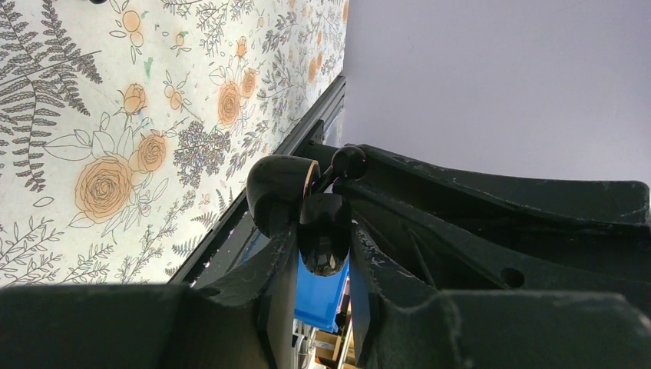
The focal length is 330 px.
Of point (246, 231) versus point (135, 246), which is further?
point (246, 231)

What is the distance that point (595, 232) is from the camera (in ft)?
0.45

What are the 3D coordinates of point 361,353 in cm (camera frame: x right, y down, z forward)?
(0.9, 4.3, 8.6)

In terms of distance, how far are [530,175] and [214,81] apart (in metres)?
0.81

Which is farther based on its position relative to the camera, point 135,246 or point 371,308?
point 135,246

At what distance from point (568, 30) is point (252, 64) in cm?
63.4

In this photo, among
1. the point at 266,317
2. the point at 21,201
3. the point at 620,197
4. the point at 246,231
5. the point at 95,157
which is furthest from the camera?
the point at 246,231

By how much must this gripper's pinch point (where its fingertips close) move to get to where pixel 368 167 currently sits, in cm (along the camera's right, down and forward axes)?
(2.2, -2.8, 0.4)

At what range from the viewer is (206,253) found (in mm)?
335

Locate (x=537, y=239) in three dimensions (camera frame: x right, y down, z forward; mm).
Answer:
(95, 23, 148)

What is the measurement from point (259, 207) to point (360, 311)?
0.07m

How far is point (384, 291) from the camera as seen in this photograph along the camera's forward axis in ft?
0.24

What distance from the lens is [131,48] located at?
7.62 inches

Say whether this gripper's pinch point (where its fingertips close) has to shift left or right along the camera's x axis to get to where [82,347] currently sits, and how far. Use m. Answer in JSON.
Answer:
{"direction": "left", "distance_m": 0.020}

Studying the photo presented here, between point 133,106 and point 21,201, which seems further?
point 133,106

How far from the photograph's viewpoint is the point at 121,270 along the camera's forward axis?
0.23 metres

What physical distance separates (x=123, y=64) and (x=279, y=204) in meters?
0.14

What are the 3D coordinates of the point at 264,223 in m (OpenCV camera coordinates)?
(-0.027, 0.015, 0.141)

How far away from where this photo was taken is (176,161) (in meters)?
0.26

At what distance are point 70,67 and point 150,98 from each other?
56 mm

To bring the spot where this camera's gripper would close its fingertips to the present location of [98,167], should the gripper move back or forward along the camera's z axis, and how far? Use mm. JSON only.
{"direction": "forward", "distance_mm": 40}

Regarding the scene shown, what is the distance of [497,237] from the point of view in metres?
0.15

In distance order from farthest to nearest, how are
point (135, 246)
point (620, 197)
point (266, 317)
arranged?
1. point (135, 246)
2. point (620, 197)
3. point (266, 317)

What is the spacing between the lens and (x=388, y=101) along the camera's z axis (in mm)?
812

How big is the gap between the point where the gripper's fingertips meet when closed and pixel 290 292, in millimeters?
43

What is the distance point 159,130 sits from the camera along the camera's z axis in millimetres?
230

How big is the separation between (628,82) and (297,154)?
67.1 cm
